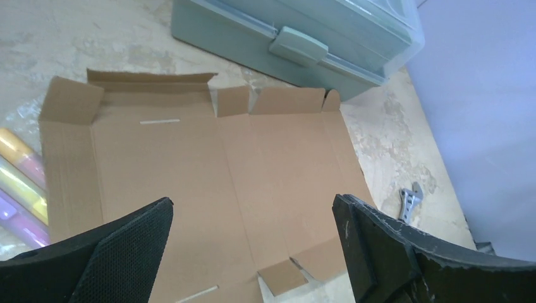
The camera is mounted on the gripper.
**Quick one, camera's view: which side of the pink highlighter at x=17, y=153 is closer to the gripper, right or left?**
right

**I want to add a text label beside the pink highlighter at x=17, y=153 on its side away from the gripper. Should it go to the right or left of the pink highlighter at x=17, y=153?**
left

